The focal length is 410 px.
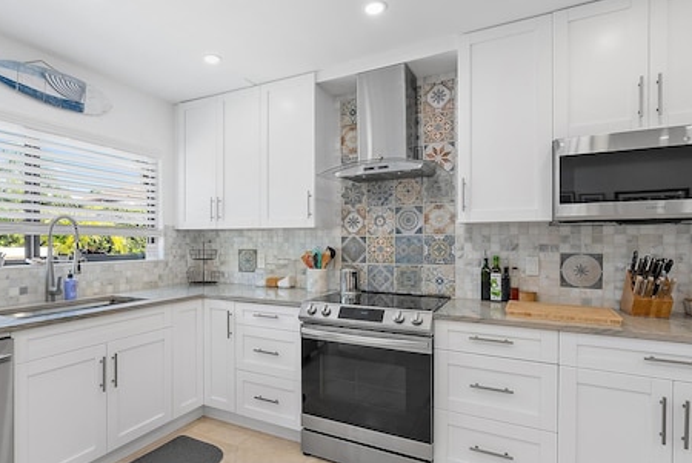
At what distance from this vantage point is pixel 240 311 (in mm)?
2771

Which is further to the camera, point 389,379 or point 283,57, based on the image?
point 283,57

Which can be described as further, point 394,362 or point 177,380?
point 177,380

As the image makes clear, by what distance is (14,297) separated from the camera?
2.28 meters

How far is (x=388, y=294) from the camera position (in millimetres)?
2917

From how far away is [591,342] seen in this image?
198 centimetres

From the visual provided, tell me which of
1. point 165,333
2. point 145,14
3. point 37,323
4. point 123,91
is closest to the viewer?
point 37,323

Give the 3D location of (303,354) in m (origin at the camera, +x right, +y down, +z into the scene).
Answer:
(-0.27, 0.76, 2.49)

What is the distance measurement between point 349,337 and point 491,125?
147cm

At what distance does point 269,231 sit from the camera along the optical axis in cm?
348

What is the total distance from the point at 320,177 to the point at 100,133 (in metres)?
1.63

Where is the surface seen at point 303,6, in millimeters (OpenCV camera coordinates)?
(-238, -1168, 2228)

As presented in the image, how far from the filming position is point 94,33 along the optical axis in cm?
231

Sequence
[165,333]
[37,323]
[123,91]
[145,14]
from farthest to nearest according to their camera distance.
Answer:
[123,91] → [165,333] → [145,14] → [37,323]

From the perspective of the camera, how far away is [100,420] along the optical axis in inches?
83.1

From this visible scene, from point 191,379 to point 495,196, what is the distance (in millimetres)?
2328

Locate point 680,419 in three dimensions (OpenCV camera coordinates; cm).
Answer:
(136, 78, 183)

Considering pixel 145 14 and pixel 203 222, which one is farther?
pixel 203 222

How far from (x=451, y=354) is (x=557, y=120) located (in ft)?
4.47

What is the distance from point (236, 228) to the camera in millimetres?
3258

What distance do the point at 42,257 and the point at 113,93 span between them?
1.32 metres

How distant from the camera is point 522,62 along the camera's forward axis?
97.3 inches

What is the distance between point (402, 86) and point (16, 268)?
8.68ft
